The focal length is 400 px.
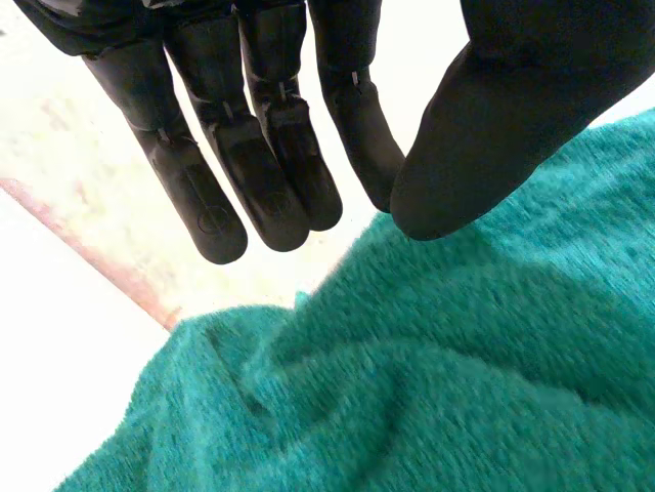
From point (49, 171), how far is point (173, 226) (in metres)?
0.14

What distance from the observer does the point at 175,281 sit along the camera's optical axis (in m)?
0.47

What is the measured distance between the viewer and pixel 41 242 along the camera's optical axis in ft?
1.35

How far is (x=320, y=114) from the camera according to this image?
48.9 cm

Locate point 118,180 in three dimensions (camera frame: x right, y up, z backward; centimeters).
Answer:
(-23.9, 7.8, -45.4)

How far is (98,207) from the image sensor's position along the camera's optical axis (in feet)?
1.48

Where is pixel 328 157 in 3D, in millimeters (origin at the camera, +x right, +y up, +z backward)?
(-1, 114, -496)

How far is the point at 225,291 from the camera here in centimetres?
48.6

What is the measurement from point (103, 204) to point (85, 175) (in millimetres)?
37

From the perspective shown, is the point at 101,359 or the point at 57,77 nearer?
the point at 101,359

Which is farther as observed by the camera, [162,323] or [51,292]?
[162,323]

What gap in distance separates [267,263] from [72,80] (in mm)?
295

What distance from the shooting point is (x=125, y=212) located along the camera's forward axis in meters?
0.46

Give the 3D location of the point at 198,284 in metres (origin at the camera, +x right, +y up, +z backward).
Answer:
(-0.156, -0.042, -0.479)

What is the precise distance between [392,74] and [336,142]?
0.373ft

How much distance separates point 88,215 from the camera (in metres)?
0.45

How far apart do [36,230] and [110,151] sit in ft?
0.37

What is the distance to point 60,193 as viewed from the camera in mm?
443

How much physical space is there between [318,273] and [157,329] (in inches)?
7.79

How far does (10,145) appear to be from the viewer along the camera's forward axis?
431mm

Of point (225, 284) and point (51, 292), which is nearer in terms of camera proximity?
point (51, 292)
